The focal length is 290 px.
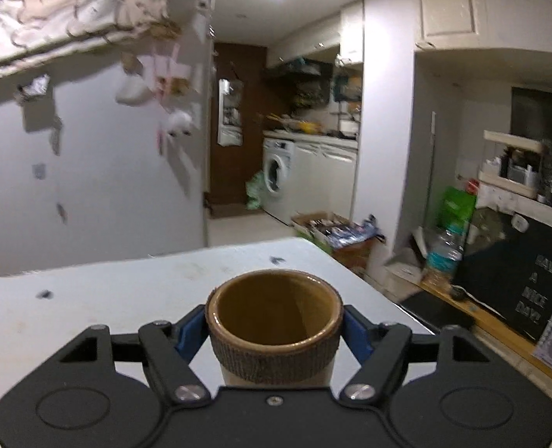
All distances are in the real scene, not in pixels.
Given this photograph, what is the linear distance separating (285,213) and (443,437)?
2.779 m

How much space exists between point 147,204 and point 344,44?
1730 millimetres

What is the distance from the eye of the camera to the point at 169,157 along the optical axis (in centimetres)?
102.2

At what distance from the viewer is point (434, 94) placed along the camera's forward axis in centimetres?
136.8

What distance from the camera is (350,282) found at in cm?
45.2

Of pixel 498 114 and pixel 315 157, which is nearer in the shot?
pixel 498 114

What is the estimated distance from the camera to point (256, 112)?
3.190 metres

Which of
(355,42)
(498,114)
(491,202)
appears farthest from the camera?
(355,42)

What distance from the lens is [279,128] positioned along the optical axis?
10.211 ft

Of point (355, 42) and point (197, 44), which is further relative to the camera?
point (355, 42)

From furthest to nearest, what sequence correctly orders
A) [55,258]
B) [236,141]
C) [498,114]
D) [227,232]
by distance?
[236,141] → [227,232] → [498,114] → [55,258]

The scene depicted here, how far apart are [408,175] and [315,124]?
154.0cm

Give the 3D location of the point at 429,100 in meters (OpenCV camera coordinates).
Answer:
(0.869, -0.712, 1.366)

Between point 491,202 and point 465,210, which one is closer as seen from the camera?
point 491,202

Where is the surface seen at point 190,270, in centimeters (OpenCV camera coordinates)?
(-14.5, 7.7, 46.7)

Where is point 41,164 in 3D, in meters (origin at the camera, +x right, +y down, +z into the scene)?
(-0.881, -0.236, 0.805)

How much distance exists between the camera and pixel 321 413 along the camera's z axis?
1.91 inches

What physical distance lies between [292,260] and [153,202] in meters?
0.746

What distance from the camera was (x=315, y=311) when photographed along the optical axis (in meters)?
0.142

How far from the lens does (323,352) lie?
109 mm

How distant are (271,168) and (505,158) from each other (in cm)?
229.9

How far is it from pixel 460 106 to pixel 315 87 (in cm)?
174.3

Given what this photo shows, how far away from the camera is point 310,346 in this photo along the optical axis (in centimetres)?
10.3
